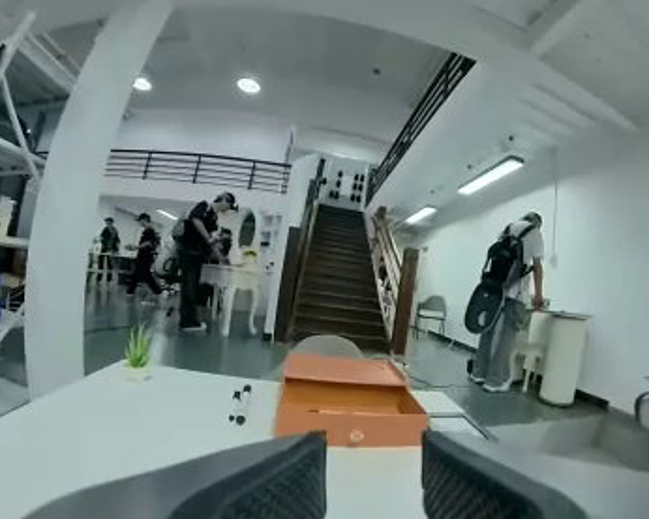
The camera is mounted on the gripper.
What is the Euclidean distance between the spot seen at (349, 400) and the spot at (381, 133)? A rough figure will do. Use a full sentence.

The spot at (381, 133) lies at a distance from the spot seen at (349, 400) of about 7.9 metres.

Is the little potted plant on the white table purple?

No, the little potted plant is green.

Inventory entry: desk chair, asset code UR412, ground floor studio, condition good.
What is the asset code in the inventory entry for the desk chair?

UR412

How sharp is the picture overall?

Somewhat soft and blurry

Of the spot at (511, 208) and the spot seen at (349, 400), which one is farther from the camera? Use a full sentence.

Between the spot seen at (349, 400) and the spot at (511, 208), the one lying at greater depth is the spot at (511, 208).

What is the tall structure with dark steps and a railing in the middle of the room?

A staircase

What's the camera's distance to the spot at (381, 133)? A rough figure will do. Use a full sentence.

Looking through the camera, the spot at (381, 133) is about 7.3 metres away.

